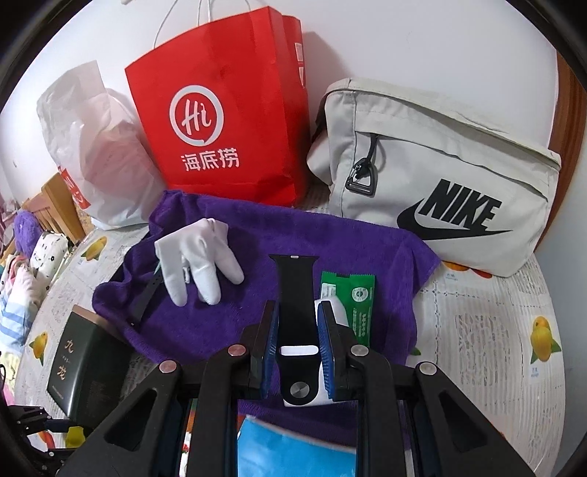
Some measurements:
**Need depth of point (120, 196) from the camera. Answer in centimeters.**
Approx. 28.3 cm.

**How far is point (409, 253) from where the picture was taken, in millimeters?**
Approx. 205 mm.

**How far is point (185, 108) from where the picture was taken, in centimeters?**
Approx. 21.6 cm.

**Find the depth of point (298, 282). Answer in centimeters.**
Approx. 13.7 cm.

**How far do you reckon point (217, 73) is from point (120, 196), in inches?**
Approx. 10.0 in.

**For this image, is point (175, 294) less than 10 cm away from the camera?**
No.

